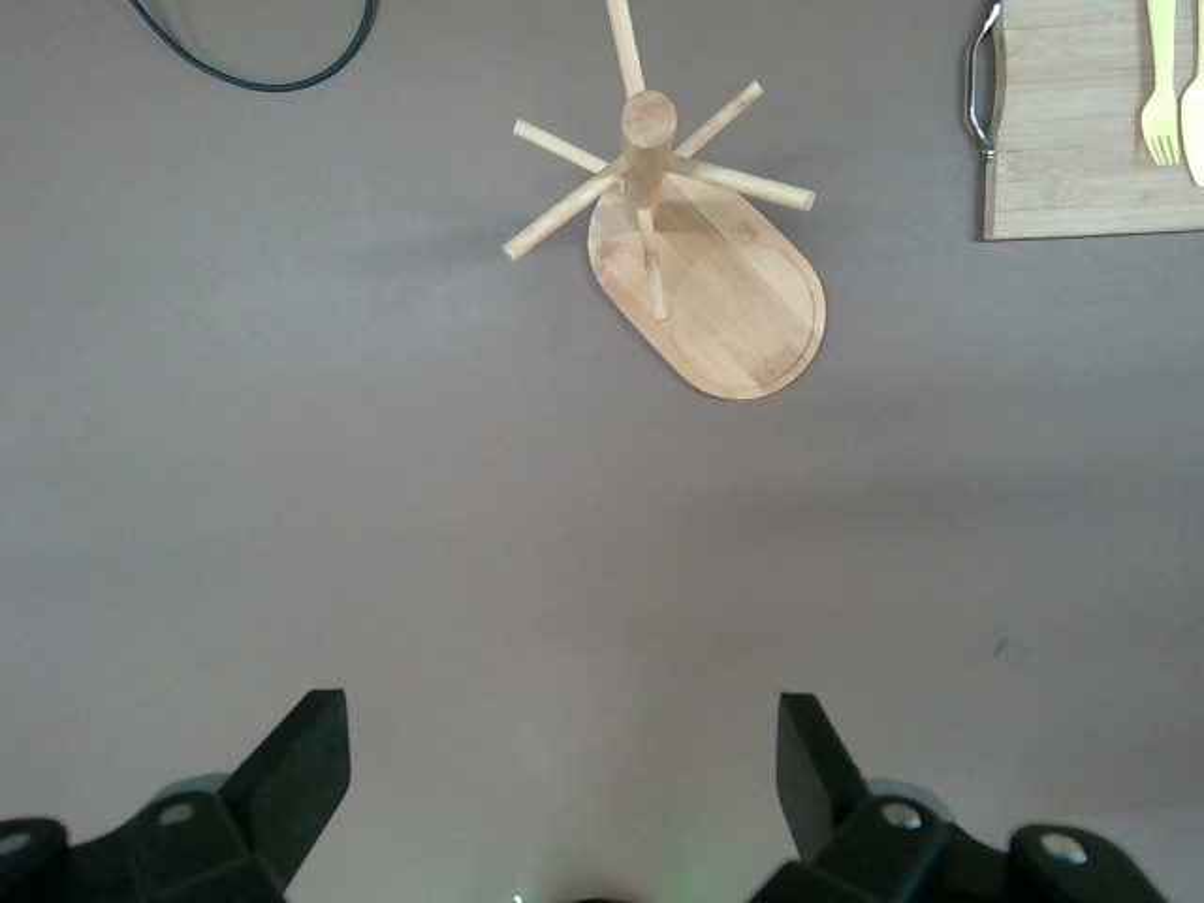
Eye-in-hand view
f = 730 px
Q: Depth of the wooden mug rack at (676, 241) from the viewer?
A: 59.1 cm
